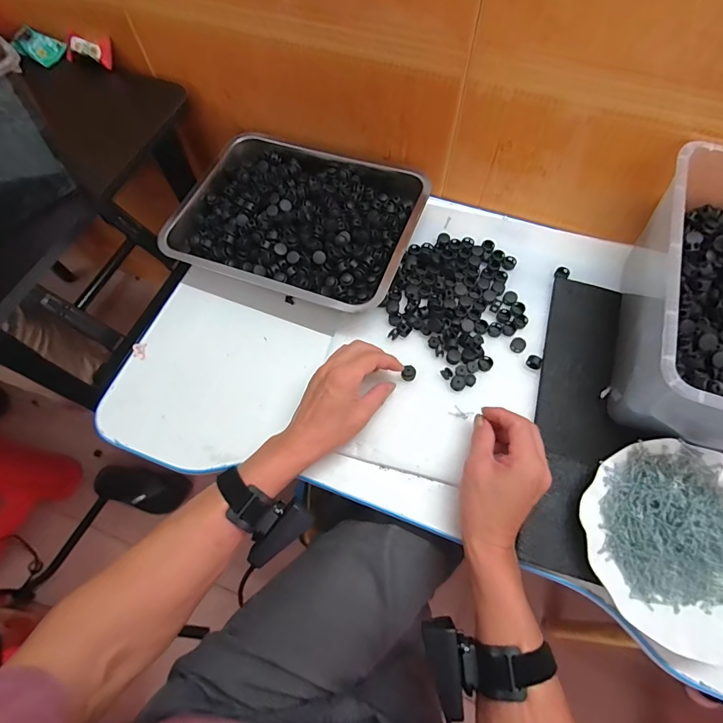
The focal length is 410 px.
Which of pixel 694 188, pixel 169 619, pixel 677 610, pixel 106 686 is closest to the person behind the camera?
pixel 106 686

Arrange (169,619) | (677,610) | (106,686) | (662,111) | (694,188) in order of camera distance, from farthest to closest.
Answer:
(694,188), (662,111), (677,610), (169,619), (106,686)

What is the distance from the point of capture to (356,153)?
24.52 inches

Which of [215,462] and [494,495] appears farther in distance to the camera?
[215,462]

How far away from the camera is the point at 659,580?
382 mm

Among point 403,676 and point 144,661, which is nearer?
point 144,661

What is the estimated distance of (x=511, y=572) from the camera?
1.197 ft

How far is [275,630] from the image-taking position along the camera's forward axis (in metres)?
0.43

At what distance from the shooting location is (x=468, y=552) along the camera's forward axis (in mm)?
379

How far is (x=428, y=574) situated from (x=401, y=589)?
35mm

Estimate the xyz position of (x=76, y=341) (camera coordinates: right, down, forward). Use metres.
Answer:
(-0.628, -0.044, 0.911)

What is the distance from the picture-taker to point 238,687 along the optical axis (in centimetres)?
41.4

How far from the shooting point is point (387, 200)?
581mm

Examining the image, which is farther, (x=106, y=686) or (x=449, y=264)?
(x=449, y=264)

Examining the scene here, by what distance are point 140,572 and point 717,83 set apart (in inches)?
26.13

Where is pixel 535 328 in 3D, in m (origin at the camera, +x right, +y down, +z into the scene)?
(0.215, -0.041, 0.510)

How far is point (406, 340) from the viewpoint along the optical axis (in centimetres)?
50.6

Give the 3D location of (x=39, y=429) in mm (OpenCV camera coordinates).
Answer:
(-872, 184, 1121)

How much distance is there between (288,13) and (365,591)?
0.64 meters

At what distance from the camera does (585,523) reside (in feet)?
1.29

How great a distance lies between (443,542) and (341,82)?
0.57 m

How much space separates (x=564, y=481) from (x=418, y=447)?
0.501 feet

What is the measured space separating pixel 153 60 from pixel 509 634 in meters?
0.81
